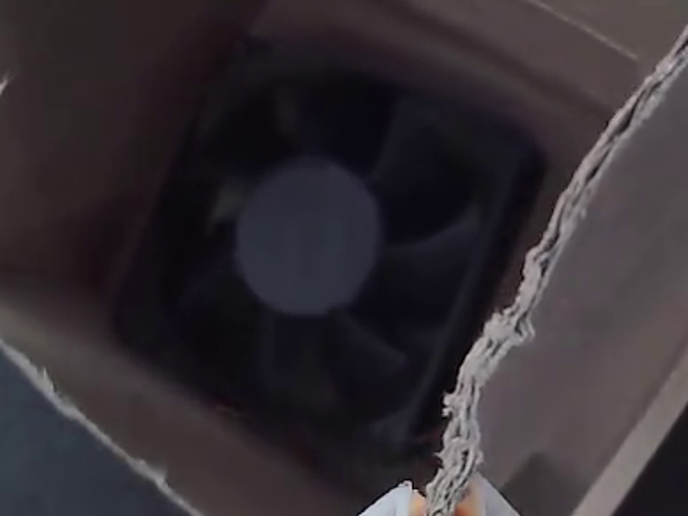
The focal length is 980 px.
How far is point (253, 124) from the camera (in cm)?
26.5
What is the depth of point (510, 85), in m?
0.270
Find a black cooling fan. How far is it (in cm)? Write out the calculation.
Position in the image: (326, 273)
Opposite edges: (255, 419), (395, 85)
Span in pixels = √((395 − 255)² + (419 − 85)²) = 362 px
Actual span ≈ 10.0 cm
Distance from the camera = focal length × actual span ÷ span in pixels = 980 × 10.0 ÷ 362 = 27.1 cm
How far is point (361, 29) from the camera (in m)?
0.281
